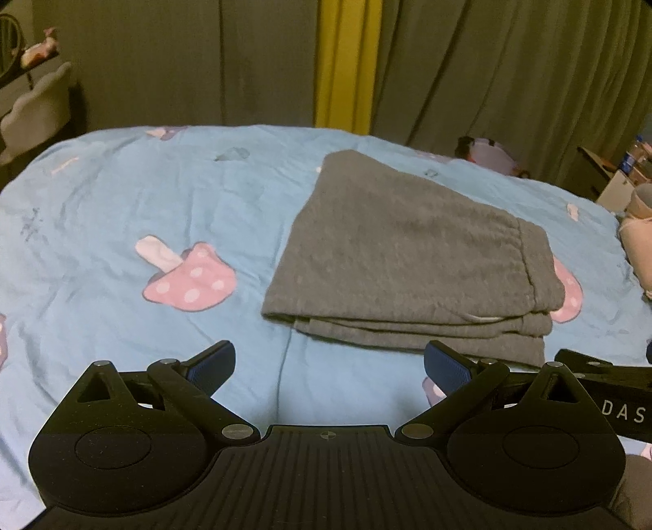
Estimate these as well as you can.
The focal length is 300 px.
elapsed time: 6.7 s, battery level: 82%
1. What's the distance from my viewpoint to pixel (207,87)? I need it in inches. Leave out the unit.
38.4
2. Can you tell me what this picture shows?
A black two-fingered gripper is held in front of a folded grey piece of fabric lying on a bed with a light blue, mushroom-patterned cover.
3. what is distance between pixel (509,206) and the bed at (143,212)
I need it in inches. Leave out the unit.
24.3
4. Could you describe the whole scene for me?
A folded grey cloth item lies on a bed covered in light blue fabric with pink mushroom prints, and a black gripper reaches in from the bottom of the view. Behind the bed hang greyish-brown curtains with a bright yellow strip between them. A pale chair stands at the left, and some assorted items are gathered at the right.
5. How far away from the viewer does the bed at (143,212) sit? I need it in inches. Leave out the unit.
14.8
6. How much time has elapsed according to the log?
The elapsed time is 6.7 s.
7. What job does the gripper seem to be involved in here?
Folding laundry on a bed
